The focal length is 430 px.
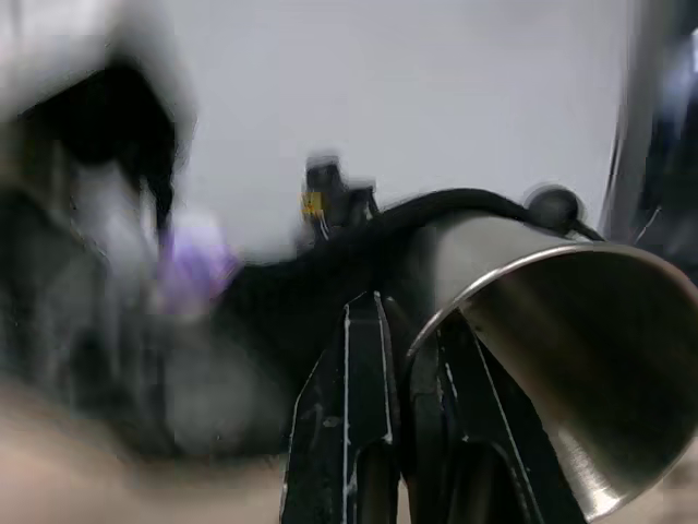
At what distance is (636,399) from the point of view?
0.289ft

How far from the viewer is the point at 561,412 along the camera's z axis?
102 mm

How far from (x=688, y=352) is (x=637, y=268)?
1.8 centimetres

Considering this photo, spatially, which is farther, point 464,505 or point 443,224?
point 443,224

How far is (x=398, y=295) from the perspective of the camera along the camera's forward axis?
0.271ft

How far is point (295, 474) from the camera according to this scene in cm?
5.5

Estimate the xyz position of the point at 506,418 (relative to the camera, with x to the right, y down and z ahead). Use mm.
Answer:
(23, 22, 60)

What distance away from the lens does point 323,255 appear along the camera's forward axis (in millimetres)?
100

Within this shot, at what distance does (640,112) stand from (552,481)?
1018 mm

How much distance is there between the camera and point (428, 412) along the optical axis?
6.3 centimetres

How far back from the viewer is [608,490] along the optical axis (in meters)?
0.088

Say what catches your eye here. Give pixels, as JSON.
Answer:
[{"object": "thin black cord", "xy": [457, 202]}]

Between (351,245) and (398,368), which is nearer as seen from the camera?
(398,368)

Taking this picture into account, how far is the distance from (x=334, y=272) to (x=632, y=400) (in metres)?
0.069

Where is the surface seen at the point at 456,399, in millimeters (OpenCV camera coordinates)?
(16, 20, 61)

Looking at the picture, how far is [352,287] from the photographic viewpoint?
0.325 ft

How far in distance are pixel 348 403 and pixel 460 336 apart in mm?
24
